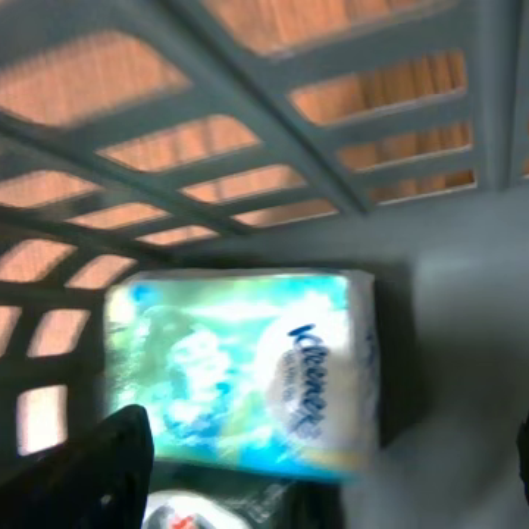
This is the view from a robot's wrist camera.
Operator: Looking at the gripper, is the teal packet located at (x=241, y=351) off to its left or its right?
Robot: left
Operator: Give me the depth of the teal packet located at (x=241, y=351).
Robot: 12.5 centimetres
